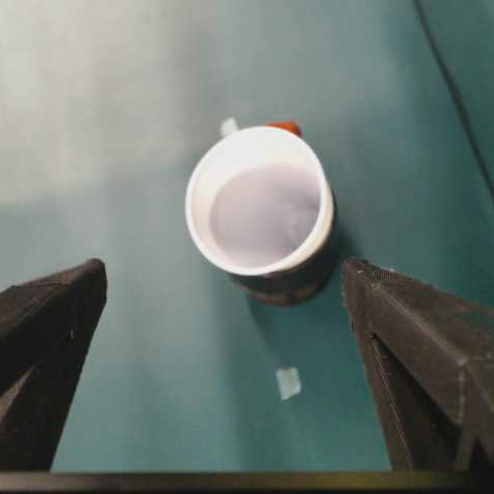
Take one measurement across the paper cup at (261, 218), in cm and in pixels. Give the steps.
Physical size: about 9.9 cm
Endpoints: (246, 128), (275, 303)
Apparent size = sqrt((275 - 246)^2 + (303 - 128)^2) = 177 px
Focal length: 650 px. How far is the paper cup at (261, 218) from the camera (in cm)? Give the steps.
Depth = focal length * physical size / apparent size = 650 * 9.9 / 177 = 36.4 cm
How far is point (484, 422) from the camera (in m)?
0.064
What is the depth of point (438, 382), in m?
0.077
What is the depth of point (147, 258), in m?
0.429
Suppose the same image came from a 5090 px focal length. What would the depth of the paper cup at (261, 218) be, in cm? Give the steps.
Depth = focal length * physical size / apparent size = 5090 * 9.9 / 177 = 284.7 cm
